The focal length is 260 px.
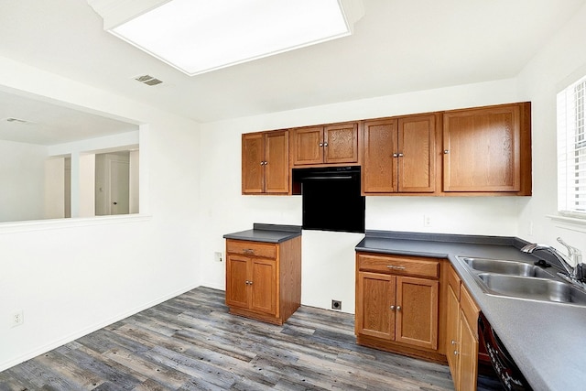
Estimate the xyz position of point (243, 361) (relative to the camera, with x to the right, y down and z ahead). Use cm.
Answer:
(-43, 141, 224)

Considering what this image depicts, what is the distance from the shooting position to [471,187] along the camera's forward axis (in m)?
2.27

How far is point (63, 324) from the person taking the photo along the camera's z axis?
8.30ft

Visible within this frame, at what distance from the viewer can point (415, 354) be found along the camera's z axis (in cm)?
227

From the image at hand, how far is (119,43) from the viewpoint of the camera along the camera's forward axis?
6.27 feet

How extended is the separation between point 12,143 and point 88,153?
1.59 meters

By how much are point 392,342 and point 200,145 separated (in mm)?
3599

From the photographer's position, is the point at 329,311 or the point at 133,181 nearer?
the point at 329,311

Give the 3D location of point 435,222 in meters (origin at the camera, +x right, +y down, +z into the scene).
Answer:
(1.46, 0.27, 2.69)

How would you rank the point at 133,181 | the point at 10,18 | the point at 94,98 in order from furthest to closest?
the point at 133,181 > the point at 94,98 > the point at 10,18

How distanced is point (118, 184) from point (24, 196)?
189 centimetres

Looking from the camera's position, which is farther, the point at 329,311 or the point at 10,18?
the point at 329,311

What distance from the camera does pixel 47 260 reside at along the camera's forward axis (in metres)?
2.43

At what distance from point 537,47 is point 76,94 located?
3.98 meters

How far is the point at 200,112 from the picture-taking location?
353 cm

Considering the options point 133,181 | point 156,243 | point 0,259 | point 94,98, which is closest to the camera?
point 0,259

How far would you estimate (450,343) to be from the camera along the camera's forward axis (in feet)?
6.46

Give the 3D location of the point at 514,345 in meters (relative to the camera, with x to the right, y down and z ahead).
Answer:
(0.76, 0.51, 0.90)

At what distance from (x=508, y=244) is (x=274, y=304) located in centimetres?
235

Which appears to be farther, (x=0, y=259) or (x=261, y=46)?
(x=0, y=259)

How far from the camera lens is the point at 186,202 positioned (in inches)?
153

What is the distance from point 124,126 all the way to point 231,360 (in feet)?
12.6

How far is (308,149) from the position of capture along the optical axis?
289 cm
